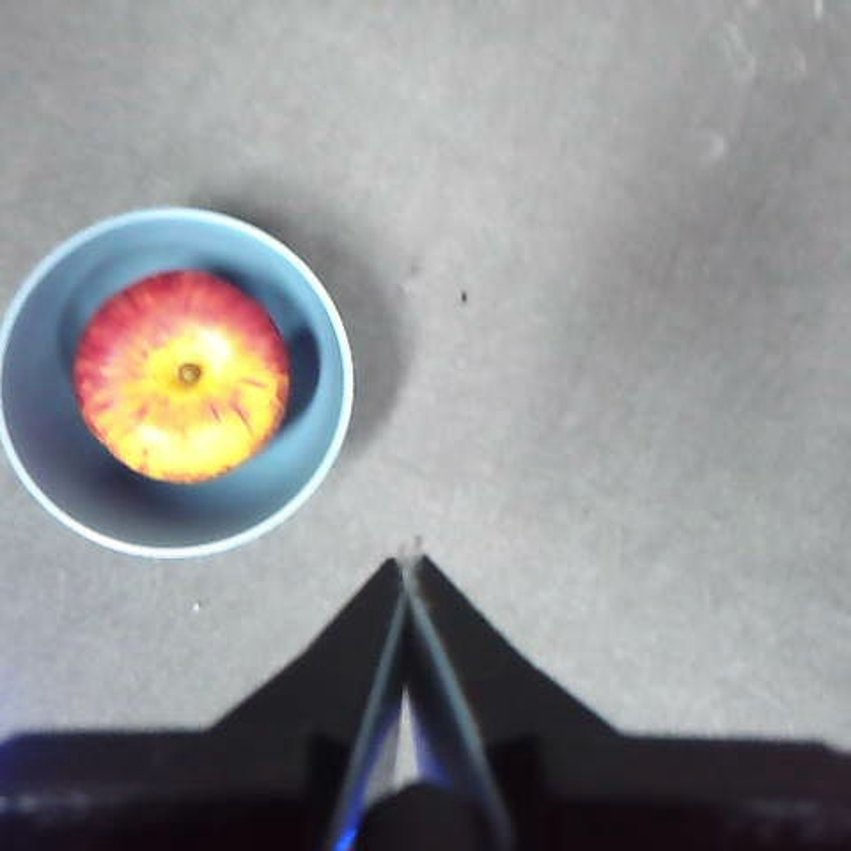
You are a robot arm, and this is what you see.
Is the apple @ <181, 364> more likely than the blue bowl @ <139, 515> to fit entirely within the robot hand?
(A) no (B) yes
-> B
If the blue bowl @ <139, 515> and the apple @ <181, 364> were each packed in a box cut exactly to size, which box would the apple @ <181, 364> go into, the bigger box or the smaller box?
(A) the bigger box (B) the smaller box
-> B
